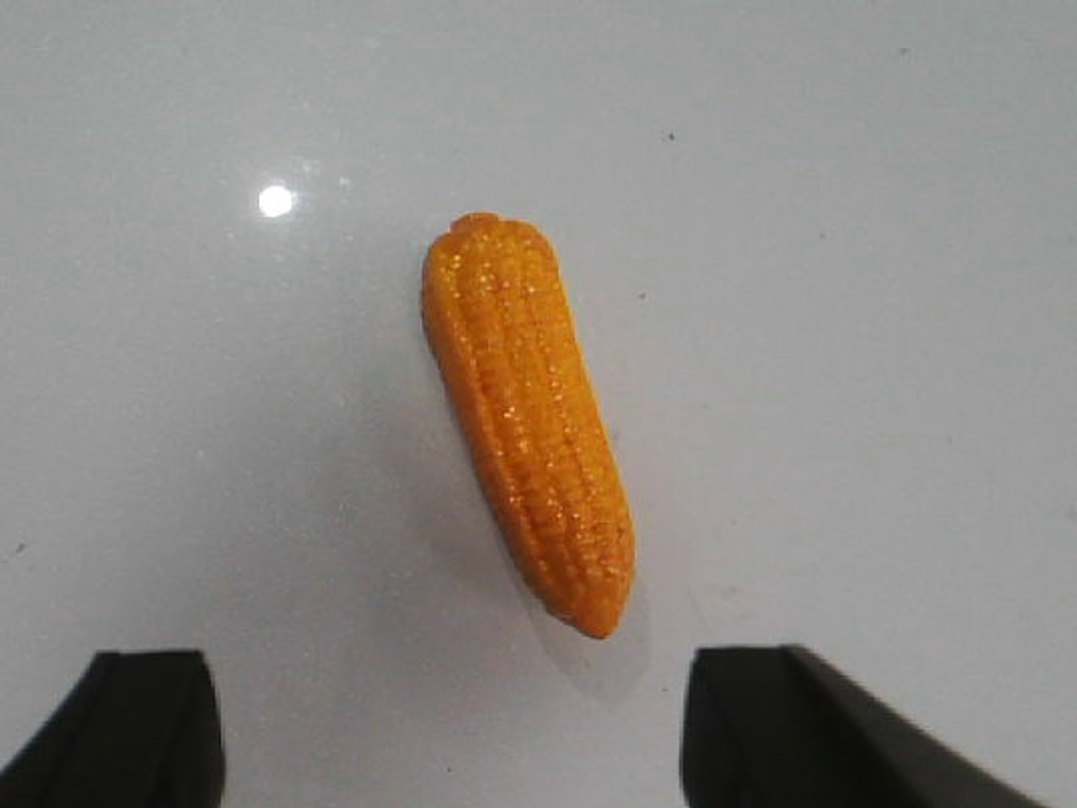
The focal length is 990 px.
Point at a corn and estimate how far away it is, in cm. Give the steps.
Pixel: (527, 419)
Opposite edges: (468, 216), (591, 636)
Apparent size = sqrt((591 - 468)**2 + (636 - 216)**2) = 438 px
Real size ~ 13.6 cm
Depth = focal length * real size / apparent size = 990 * 13.6 / 438 = 30.7 cm
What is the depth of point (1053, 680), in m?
0.30
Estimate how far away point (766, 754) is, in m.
0.09
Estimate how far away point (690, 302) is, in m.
0.34
